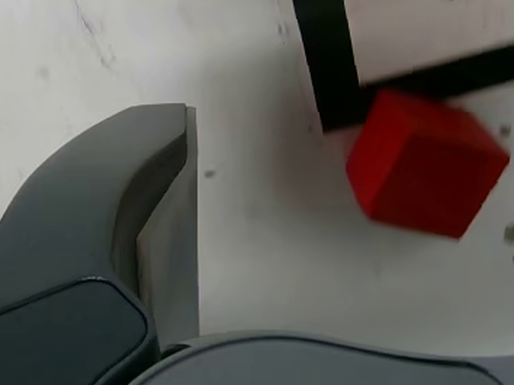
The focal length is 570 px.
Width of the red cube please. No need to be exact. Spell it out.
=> Fifty-two millimetres
